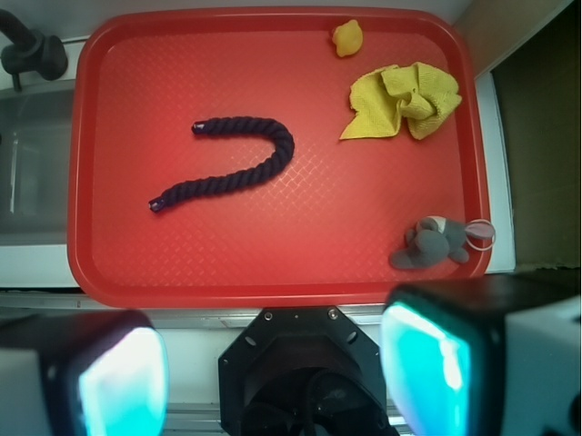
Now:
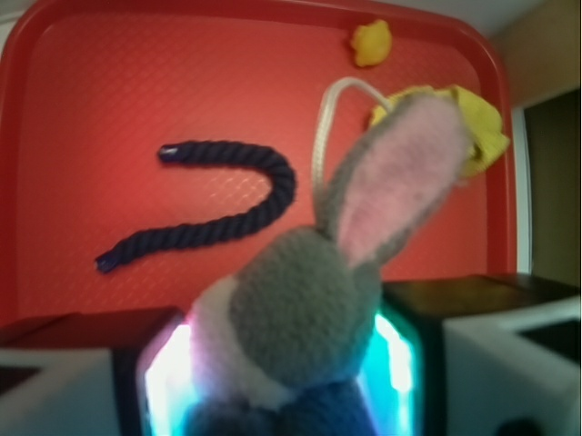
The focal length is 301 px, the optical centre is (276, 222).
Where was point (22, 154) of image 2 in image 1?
[97, 135]
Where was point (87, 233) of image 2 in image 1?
[143, 188]
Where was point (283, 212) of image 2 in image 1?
[284, 166]
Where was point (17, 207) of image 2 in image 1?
[93, 172]
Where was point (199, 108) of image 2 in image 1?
[220, 96]
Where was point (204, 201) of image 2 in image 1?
[225, 162]
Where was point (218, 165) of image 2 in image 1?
[235, 135]
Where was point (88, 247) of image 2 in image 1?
[143, 198]
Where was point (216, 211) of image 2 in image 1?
[235, 168]
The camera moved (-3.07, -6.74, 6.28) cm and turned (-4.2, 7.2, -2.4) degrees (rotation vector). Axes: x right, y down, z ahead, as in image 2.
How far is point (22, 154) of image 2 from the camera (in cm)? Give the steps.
Same point in image 1: (97, 135)
Lens distortion: too large to triangulate
Depth ≈ 19.7 cm
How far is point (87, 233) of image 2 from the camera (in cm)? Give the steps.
Same point in image 1: (143, 188)
Lens distortion: small
Without the rotation = (143, 188) rotated by (4.2, -7.2, 2.4) degrees = (95, 155)
Shift in y = 155 - 233 = -78 px
Pixels from centre = 155 - 222 = -67 px
Depth = (focal length · move down - pixels from centre · move ahead) / shift = (301 · (-6.74) - (-67) · 6.28) / (-78) = (-2028.74 - (-420.76)) / (-78) = -1607.98 / (-78) = 20.6 cm
